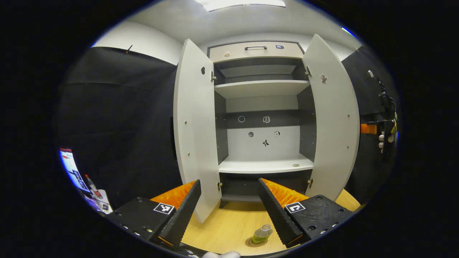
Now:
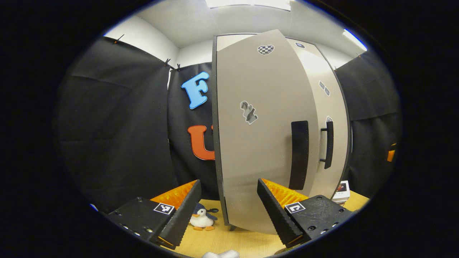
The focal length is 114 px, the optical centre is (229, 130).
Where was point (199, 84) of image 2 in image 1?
hidden
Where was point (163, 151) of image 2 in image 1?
hidden
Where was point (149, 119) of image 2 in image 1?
[166, 113]
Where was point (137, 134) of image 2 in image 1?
[156, 125]
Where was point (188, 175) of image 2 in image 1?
hidden
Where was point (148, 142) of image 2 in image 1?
[165, 131]
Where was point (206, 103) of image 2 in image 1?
hidden
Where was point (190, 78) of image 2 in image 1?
hidden
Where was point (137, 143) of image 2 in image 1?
[156, 132]
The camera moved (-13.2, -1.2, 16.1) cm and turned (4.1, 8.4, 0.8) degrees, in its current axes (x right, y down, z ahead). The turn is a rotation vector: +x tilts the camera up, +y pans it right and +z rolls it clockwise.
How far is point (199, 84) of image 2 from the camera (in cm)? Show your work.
Same point in image 1: hidden, so can't triangulate
Depth ≈ 88.0 cm
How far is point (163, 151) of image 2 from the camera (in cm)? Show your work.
Same point in image 1: hidden, so can't triangulate
Depth ≈ 78.0 cm
